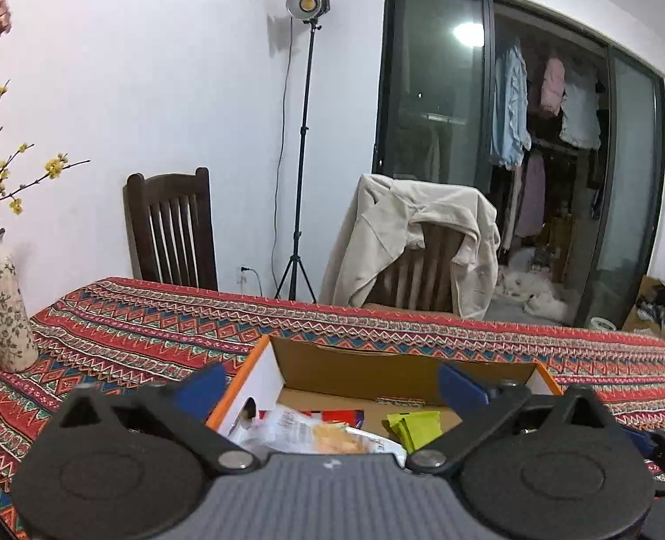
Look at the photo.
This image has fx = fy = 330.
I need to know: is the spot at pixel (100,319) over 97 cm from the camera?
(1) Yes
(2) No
(2) No
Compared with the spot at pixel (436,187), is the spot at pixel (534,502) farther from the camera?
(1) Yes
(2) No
(2) No
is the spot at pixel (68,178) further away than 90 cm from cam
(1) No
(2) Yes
(1) No
